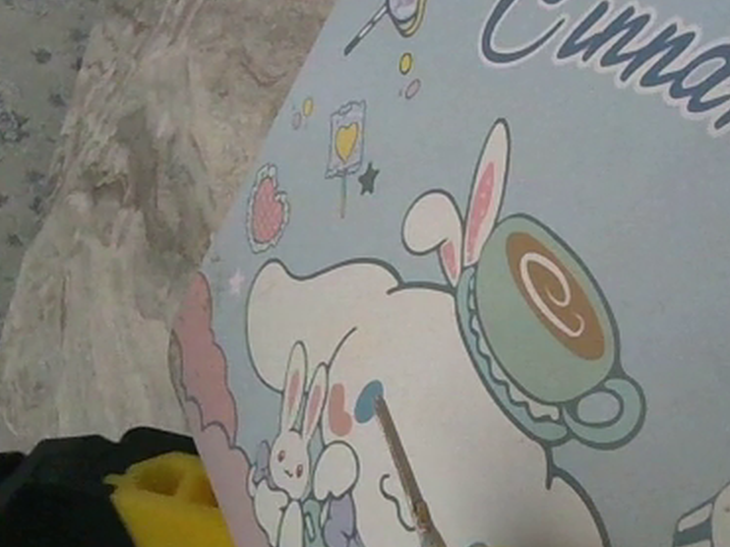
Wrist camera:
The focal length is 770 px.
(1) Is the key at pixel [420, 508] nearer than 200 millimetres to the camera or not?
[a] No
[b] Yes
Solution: [b] Yes
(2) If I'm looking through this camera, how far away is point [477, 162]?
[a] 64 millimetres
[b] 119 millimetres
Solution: [b] 119 millimetres
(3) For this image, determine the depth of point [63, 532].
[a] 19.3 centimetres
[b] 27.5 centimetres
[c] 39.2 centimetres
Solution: [a] 19.3 centimetres
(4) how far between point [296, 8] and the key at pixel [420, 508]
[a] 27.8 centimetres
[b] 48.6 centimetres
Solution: [a] 27.8 centimetres
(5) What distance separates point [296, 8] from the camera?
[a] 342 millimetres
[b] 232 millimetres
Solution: [a] 342 millimetres
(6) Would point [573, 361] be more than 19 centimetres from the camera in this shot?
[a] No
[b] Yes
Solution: [a] No
